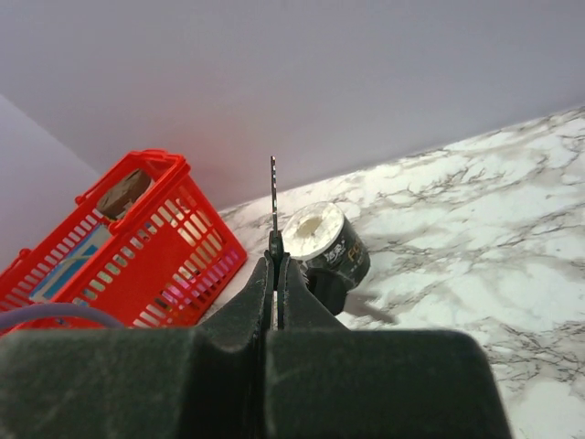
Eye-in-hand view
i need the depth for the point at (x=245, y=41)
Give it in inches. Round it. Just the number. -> 23
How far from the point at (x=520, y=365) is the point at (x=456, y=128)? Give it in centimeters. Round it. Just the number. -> 40
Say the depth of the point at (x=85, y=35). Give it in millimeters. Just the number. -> 635
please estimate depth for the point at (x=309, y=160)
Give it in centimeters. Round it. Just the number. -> 74
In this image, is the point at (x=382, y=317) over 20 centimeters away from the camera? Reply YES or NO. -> YES.
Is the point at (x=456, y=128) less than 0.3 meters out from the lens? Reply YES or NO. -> NO.
